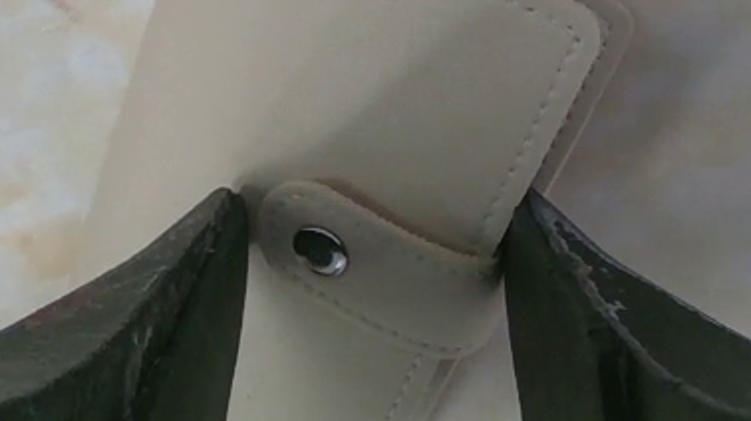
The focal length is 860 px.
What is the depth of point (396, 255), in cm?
14.4
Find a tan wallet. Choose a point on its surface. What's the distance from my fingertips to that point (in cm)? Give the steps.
Where the fingertips would meet: pixel (376, 208), depth ≈ 14.9 cm
Tan wallet: pixel (372, 64), depth ≈ 13.7 cm
Ahead = object depth - fingertip depth = 13.7 - 14.9 = -1.2 cm
Right of the fingertips ≈ 0.0 cm
Down from the fingertips ≈ -2.4 cm
Straight-line distance = sqrt(ahead^2 + right^2 + down^2) = sqrt((-1.2)^2 + 0.0^2 + (-2.4)^2) = 2.7 cm
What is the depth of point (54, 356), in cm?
7.7
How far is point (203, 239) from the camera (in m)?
0.12
